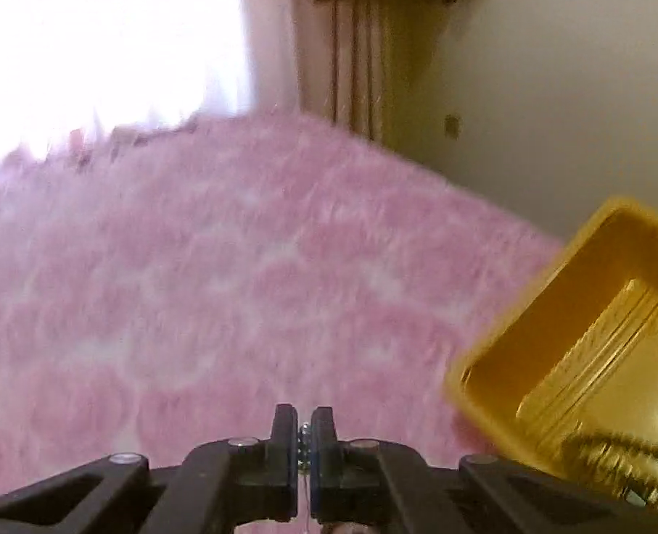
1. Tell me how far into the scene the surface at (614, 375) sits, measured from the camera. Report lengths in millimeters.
About 361 mm.
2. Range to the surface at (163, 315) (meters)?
About 0.56 m.
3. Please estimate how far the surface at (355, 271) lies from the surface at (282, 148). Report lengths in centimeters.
About 50 cm.
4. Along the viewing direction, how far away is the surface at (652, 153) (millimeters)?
About 1288 mm.
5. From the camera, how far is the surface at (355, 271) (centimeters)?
About 62 cm.
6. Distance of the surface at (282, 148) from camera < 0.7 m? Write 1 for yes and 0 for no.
0
